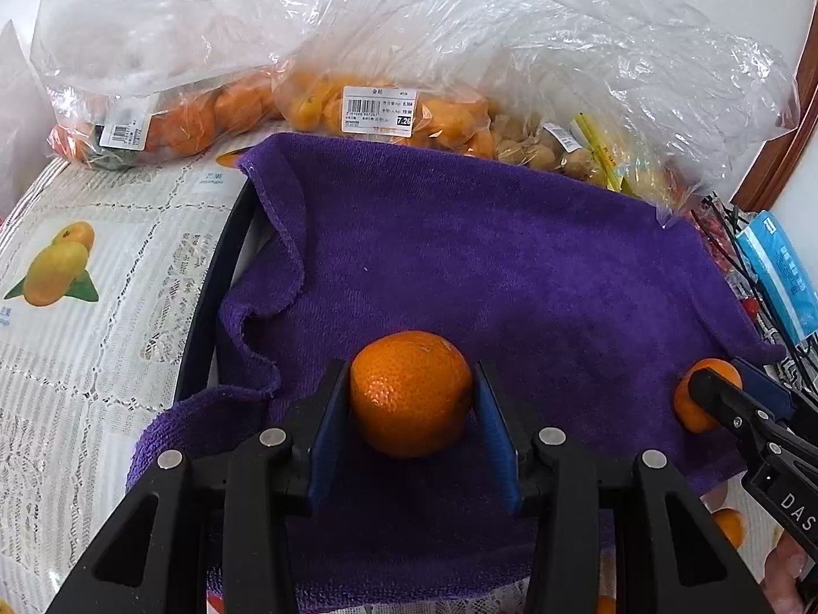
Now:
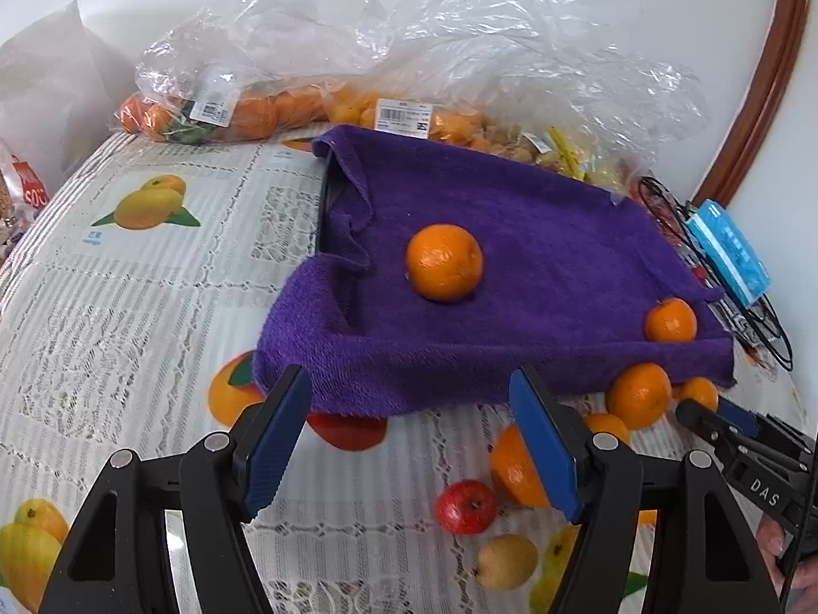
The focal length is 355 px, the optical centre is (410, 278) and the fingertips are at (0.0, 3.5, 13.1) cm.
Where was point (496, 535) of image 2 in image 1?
out of view
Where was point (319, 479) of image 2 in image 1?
out of view
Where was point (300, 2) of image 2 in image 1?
out of view
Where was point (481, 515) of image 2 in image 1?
out of view
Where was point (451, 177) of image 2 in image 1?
[437, 197]
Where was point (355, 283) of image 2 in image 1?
[265, 408]
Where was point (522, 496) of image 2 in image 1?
out of view
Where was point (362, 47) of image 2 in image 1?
[293, 19]
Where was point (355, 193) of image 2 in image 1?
[280, 246]
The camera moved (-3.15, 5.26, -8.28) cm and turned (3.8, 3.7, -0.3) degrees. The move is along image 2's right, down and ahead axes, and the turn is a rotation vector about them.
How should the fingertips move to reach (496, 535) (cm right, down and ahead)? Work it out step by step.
In image 1: out of view, so can't triangulate
Estimated depth ≈ 12.0 cm
Right of the camera ≈ 3.7 cm
Down from the camera ≈ 11.0 cm
From the fingertips = (right, down, depth) − fingertips = (3.7, 11.0, 12.0) − (0.0, 3.5, 13.1) = (3.7, 7.5, -1.1) cm
Between the fingers? no
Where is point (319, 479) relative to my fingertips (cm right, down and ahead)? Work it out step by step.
In image 1: out of view, so can't triangulate
Estimated depth ≈ 12.2 cm
Right of the camera ≈ -3.7 cm
Down from the camera ≈ 8.0 cm
From the fingertips = (right, down, depth) − fingertips = (-3.7, 8.0, 12.2) − (0.0, 3.5, 13.1) = (-3.7, 4.5, -0.9) cm
Between the fingers? no
